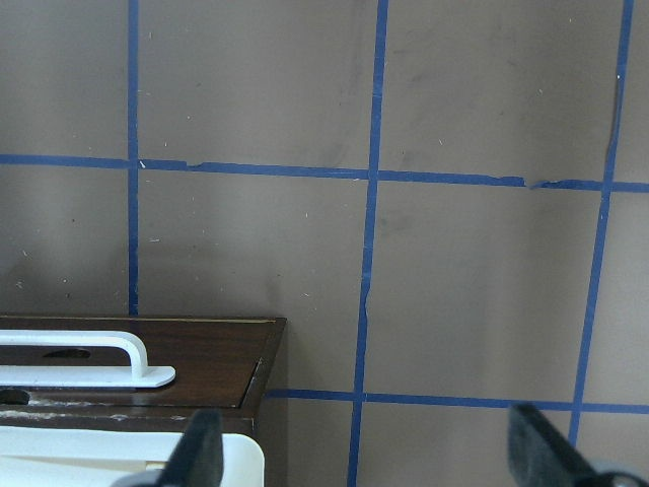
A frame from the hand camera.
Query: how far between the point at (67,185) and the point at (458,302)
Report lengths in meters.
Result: 0.422
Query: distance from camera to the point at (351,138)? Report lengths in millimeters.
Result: 471
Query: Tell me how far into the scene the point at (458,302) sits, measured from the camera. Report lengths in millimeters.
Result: 495
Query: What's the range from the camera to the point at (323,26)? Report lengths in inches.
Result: 18.0
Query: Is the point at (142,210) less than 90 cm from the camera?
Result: yes
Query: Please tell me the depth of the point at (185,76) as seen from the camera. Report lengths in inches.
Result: 18.3
